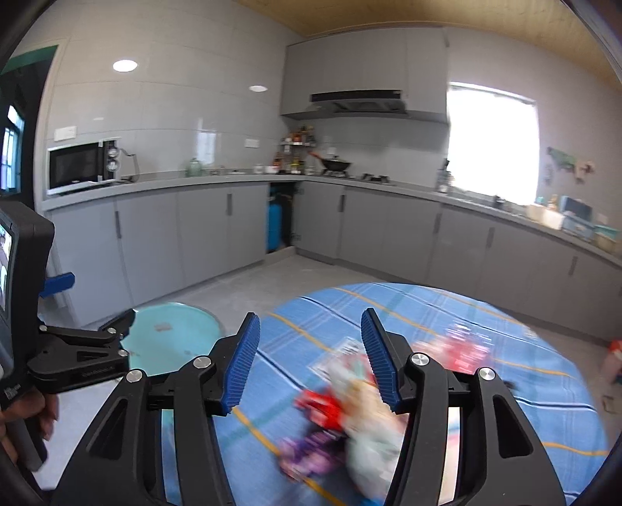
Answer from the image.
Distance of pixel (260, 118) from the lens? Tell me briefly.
Pixel (260, 118) sits 2.211 m from the camera.
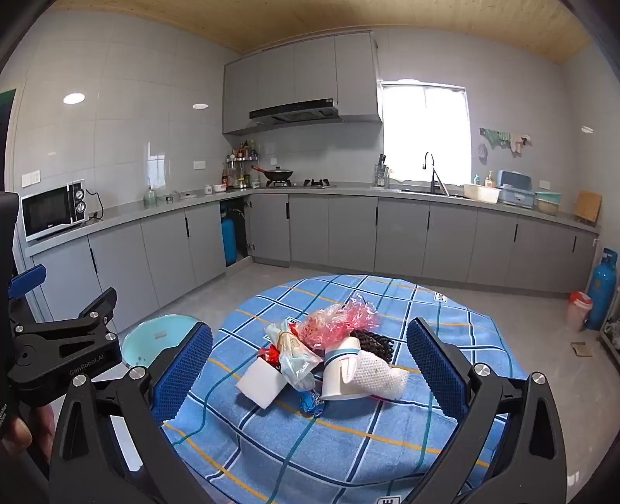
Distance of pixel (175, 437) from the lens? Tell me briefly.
Pixel (175, 437) sits 0.226 m from the camera.
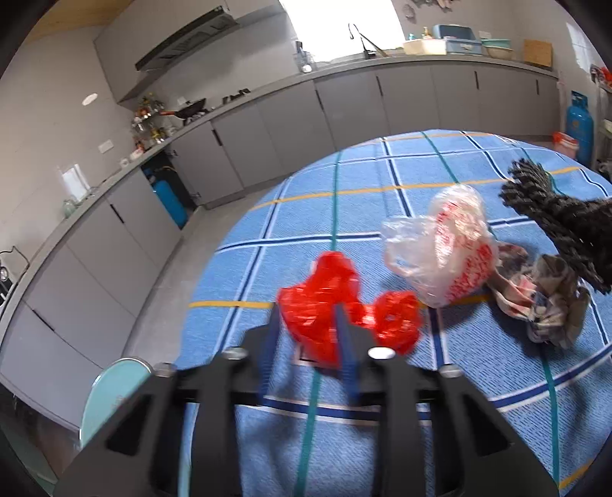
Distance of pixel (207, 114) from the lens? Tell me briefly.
Pixel (207, 114) sits 1.446 m from the camera.
